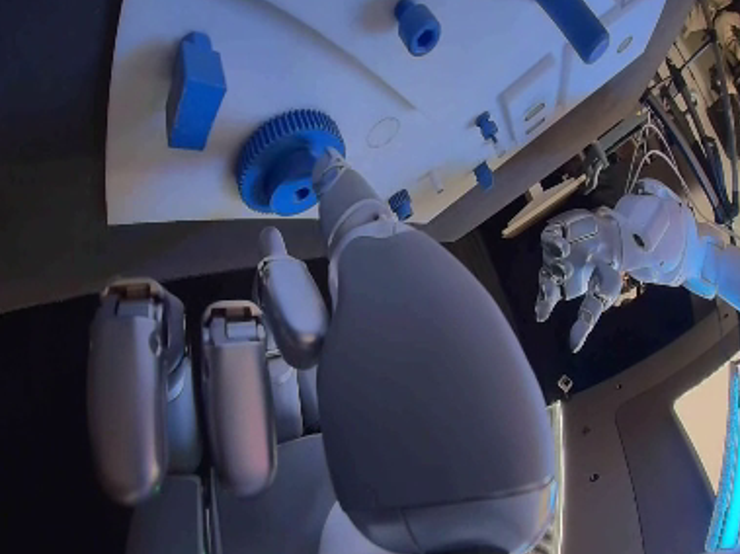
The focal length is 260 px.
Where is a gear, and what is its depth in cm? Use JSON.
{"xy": [287, 162], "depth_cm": 11.9}
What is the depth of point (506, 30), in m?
0.10
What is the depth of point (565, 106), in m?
0.22
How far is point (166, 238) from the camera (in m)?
0.14
